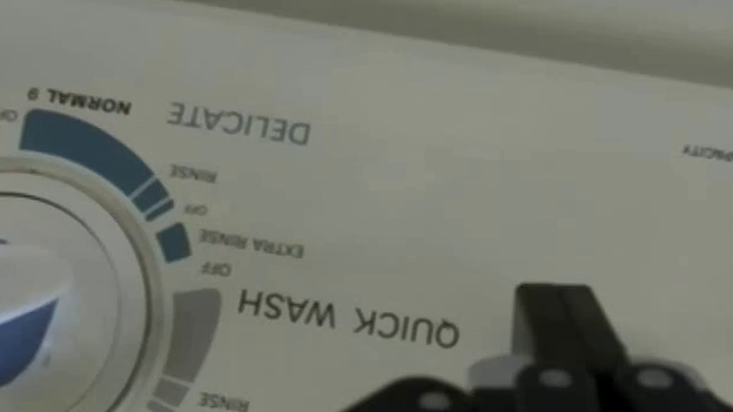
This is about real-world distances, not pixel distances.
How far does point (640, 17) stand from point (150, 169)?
0.419 feet

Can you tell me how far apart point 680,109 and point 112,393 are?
0.142m

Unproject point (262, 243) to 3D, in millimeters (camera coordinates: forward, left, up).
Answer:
(189, 23, -8)

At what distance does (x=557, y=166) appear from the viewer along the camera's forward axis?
194 millimetres

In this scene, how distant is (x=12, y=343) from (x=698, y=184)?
149 millimetres

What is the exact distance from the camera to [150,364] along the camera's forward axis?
0.184 meters

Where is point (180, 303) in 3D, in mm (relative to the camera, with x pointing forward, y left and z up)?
(185, 40, -21)

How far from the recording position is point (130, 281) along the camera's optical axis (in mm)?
186

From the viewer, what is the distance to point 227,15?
20.9cm

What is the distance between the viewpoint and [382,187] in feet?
0.633

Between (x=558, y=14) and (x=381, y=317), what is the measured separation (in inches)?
3.78

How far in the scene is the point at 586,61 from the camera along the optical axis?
22.9 centimetres

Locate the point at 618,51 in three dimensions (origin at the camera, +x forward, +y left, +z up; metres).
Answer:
(0.227, -0.066, 0.041)

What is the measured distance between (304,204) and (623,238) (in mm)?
71

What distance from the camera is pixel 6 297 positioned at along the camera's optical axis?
158 millimetres

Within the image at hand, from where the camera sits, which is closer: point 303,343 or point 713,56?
point 303,343

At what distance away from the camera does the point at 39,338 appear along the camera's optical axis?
6.80 inches

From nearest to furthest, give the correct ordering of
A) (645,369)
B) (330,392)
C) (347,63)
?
(645,369)
(330,392)
(347,63)

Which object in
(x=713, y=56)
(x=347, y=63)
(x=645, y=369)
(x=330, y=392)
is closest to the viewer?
(x=645, y=369)

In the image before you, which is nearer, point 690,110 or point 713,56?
point 690,110

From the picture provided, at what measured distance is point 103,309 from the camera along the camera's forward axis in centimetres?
18.1
